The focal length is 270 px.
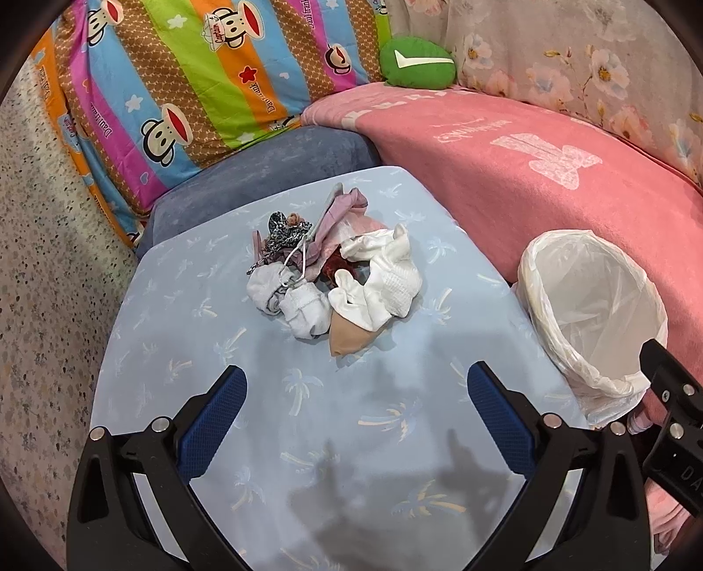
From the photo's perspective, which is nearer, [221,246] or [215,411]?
[215,411]

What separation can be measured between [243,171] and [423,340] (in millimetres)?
739

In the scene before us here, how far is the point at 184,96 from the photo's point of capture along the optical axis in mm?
586

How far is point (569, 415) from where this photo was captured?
17.5cm

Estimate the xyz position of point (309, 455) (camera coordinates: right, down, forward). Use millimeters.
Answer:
(-44, 151, 206)

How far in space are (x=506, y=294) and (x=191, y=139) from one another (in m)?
1.012

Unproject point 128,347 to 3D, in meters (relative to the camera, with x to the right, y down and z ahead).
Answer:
(-0.390, 0.101, 0.329)

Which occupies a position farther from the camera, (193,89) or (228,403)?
(193,89)

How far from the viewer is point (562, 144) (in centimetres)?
44.4

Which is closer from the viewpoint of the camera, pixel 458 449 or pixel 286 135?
pixel 458 449

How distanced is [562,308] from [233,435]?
536mm

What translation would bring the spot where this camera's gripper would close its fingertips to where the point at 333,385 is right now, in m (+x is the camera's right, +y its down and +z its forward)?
(-0.023, 0.060, 0.119)

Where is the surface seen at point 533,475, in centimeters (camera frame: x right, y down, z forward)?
(4.4, 4.7, 4.4)

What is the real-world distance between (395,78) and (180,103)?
90.4cm

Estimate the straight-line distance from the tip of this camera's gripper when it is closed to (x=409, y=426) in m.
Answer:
0.127

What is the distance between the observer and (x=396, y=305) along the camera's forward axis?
264 mm

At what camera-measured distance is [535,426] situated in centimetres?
6.2

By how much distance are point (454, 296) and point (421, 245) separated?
9.4cm

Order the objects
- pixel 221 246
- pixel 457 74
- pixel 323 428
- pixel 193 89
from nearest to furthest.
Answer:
pixel 323 428
pixel 221 246
pixel 193 89
pixel 457 74

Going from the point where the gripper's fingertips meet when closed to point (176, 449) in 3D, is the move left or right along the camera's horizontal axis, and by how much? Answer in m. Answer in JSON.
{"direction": "left", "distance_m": 0.053}

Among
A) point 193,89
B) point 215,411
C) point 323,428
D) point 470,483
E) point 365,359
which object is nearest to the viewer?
point 215,411

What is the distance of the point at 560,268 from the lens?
337mm

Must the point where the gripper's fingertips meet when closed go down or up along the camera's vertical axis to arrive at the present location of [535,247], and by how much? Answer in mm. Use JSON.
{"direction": "up", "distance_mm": 88}

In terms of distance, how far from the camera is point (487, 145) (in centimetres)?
44.6

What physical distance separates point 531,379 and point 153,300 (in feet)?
1.893

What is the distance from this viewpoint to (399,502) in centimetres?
16.7

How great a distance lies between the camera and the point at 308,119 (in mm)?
915
